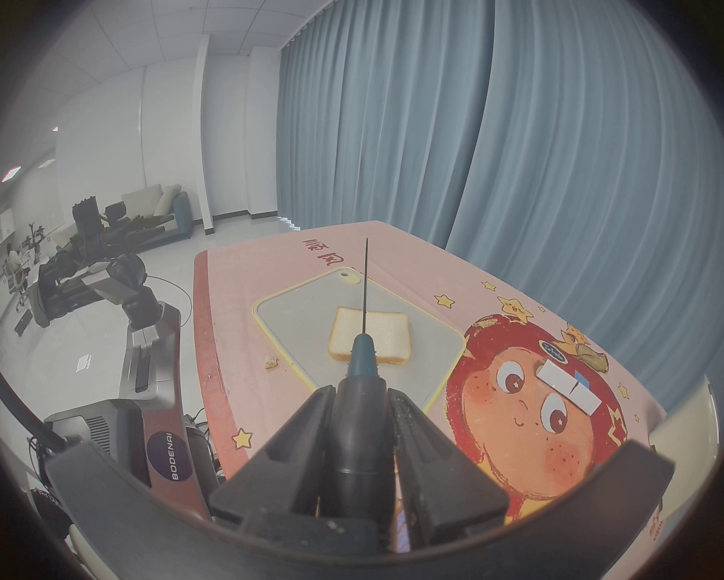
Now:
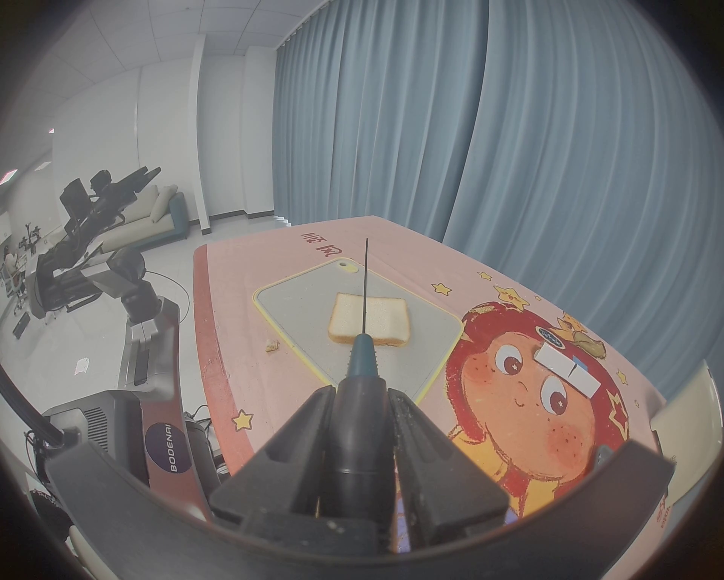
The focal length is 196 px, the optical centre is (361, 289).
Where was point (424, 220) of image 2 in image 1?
[427, 225]
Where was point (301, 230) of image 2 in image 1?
[303, 236]
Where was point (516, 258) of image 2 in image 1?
[519, 266]
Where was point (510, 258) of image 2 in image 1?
[512, 266]
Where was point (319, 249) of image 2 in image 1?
[320, 257]
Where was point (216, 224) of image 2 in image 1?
[220, 224]
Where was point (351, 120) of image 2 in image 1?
[355, 122]
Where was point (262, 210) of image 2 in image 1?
[265, 210]
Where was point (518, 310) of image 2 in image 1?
[522, 322]
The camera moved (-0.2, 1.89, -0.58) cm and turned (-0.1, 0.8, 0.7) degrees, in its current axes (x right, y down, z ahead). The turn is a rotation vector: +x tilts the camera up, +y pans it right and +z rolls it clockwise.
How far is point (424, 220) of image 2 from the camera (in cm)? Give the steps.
Same point in image 1: (427, 225)
Lens distortion: small
Corrected for the turn = (427, 225) rotated by (0.1, -0.8, -0.7) degrees = (423, 224)
Parallax in y = 224 - 220 = 4 px, too small to triangulate
Depth by eye ~ 107.9 cm
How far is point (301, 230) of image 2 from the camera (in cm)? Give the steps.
Same point in image 1: (303, 236)
Lens distortion: small
Corrected for the turn = (303, 236) rotated by (0.1, -0.8, -0.7) degrees = (299, 236)
Parallax in y = 236 - 230 = 6 px, too small to triangulate
Depth by eye ~ 50.9 cm
